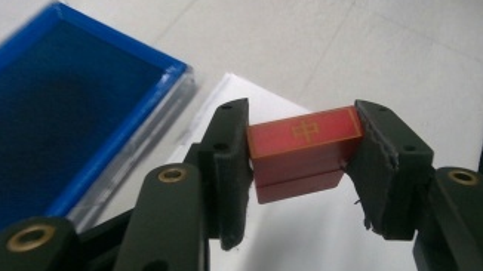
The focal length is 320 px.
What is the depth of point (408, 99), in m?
0.194
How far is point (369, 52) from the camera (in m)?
0.206
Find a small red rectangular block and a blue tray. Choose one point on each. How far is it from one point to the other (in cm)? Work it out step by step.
Small red rectangular block: at (302, 151), depth ≈ 8.2 cm
Blue tray: at (46, 105), depth ≈ 15.0 cm
Gap in the image plane ≈ 11.7 cm
Depth gap = 15.0 − 8.2 = 6.8 cm
Straight-line distance = √(gap in the image plane² + depth gap²) = √(11.7² + 6.8²) = 13.5 cm
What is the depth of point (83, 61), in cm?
16.2
